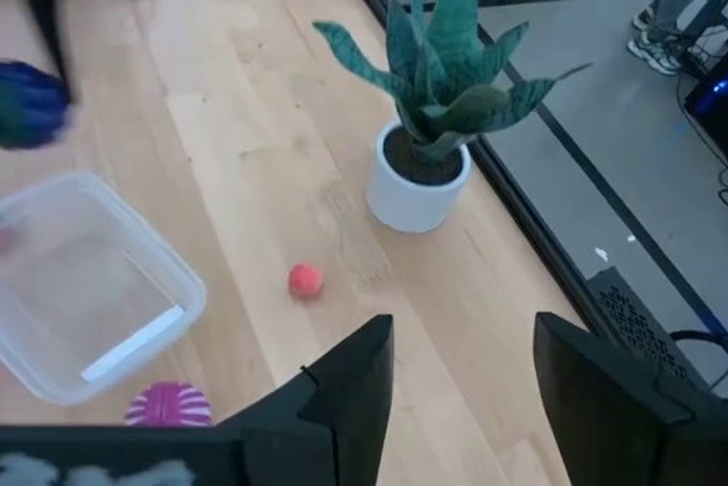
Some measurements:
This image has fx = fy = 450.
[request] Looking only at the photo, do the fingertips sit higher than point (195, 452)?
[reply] Yep.
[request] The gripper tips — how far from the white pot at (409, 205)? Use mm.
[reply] The gap is 333 mm.
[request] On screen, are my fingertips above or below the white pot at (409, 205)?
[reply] The fingertips appear below the white pot at (409, 205) in the image.
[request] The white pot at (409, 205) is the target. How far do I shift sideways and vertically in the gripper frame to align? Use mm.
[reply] Go 21 mm left and 53 mm down.
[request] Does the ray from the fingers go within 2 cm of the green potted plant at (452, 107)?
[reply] nope
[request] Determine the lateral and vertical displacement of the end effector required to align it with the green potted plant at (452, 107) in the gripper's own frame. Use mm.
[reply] It's 12 mm right and 41 mm up.
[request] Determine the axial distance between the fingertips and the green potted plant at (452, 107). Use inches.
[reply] Looks like 9 in.
